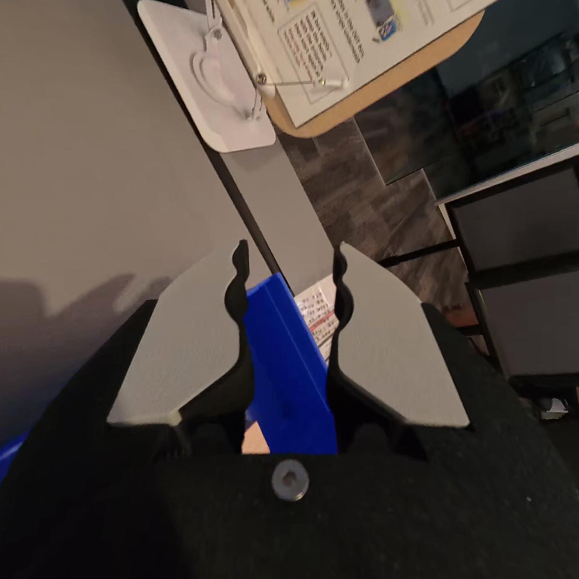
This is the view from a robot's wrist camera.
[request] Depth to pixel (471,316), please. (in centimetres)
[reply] 269.4 centimetres.
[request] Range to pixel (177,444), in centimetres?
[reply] 6.6 centimetres.
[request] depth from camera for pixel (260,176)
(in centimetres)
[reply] 48.8 centimetres.
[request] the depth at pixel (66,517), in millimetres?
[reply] 50 millimetres.
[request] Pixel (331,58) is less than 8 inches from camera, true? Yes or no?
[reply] No.
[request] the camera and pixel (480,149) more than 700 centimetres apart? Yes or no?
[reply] No.
